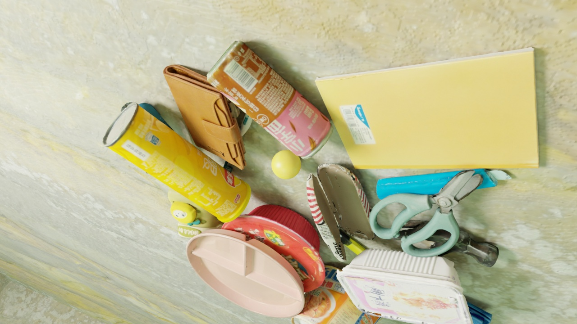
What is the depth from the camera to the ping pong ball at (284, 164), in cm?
56.2
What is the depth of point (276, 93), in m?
0.440
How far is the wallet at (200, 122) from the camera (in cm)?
54.3
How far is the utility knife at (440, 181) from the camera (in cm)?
49.7
